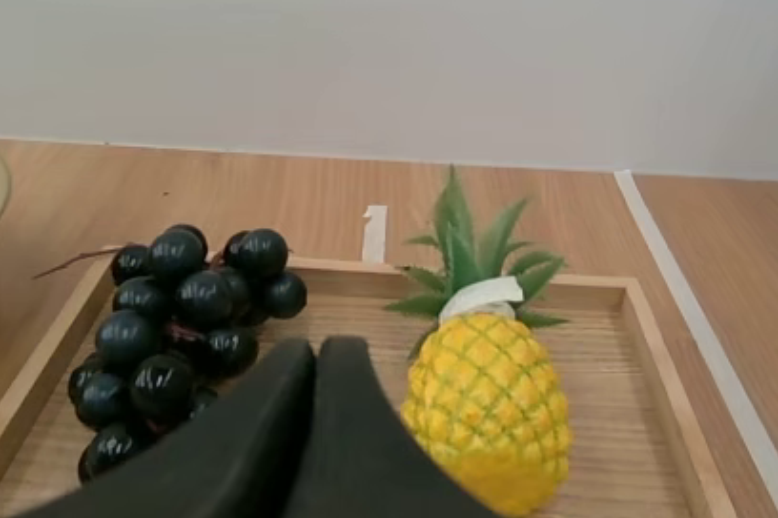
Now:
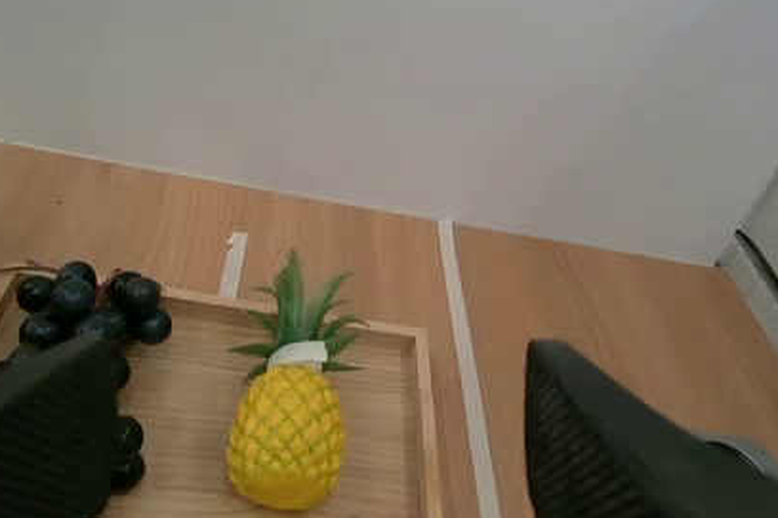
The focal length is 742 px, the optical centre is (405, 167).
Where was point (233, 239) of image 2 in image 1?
[370, 212]
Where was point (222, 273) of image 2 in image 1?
[362, 247]
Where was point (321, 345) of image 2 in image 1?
[511, 281]
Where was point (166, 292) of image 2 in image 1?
[296, 259]
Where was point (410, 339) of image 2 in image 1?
[619, 292]
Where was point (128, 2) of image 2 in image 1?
out of view
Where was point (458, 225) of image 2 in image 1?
[639, 175]
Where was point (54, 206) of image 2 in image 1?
[160, 198]
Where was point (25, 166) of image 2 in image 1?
[127, 164]
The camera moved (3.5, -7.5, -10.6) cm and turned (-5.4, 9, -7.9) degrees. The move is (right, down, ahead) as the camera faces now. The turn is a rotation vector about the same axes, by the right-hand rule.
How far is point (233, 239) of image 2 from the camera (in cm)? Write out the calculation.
Match in image 1: (370, 212)
Lens distortion: small
Corrected for the turn = (370, 212) rotated by (5.4, -9, 7.9) degrees = (251, 129)
Parallax in y = 129 - 239 = -110 px
Pixels from centre = 129 - 167 = -38 px
Depth = (focal length * move down - pixels from centre * move ahead) / parallax = (742 * (-7.5) - (-38) * (-10.6)) / (-110) = (-5565 - 402.8) / (-110) = -5967.8 / (-110) = 54.3 cm
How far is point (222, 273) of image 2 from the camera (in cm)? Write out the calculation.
Match in image 1: (362, 247)
Lens distortion: small
Corrected for the turn = (362, 247) rotated by (5.4, -9, 7.9) degrees = (238, 163)
Parallax in y = 163 - 273 = -110 px
Pixels from centre = 163 - 167 = -4 px
Depth = (focal length * move down - pixels from centre * move ahead) / parallax = (742 * (-7.5) - (-4) * (-10.6)) / (-110) = (-5565 - 42.4) / (-110) = -5607.4 / (-110) = 51.0 cm
